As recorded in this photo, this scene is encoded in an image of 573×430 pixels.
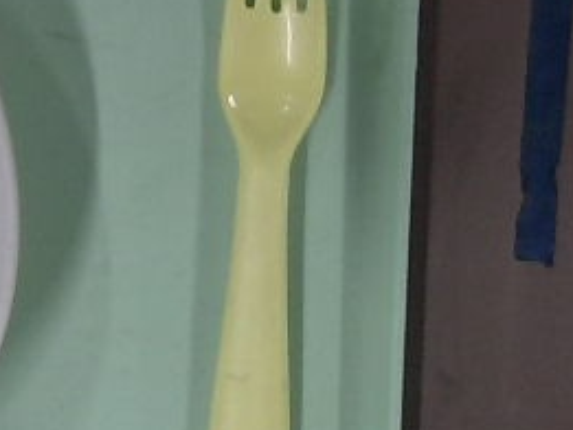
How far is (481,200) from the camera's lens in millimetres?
259

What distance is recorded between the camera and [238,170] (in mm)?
252

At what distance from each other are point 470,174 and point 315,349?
0.060 metres

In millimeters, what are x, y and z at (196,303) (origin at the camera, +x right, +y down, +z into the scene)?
(-23, 23, 259)

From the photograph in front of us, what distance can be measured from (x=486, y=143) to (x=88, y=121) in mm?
98

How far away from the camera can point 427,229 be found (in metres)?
0.260

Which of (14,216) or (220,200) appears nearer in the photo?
(14,216)

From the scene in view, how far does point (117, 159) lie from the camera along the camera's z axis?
9.84 inches

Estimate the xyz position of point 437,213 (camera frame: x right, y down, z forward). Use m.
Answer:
(0.038, 0.000, 0.259)

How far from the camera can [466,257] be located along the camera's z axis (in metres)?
0.261

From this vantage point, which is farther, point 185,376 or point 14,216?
point 185,376

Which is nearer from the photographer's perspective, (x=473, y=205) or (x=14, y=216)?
(x=14, y=216)

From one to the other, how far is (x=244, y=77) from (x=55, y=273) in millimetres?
69

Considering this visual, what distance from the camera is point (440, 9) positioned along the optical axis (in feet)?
0.815

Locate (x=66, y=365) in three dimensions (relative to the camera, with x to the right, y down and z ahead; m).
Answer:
(-0.057, 0.039, 0.260)

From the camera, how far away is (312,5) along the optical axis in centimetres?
24.0

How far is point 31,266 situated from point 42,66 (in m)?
0.050

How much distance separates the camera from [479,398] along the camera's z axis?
270 mm

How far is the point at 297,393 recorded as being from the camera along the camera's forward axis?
0.266m

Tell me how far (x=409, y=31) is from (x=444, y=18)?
1.4 cm

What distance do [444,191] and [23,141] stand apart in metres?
0.105
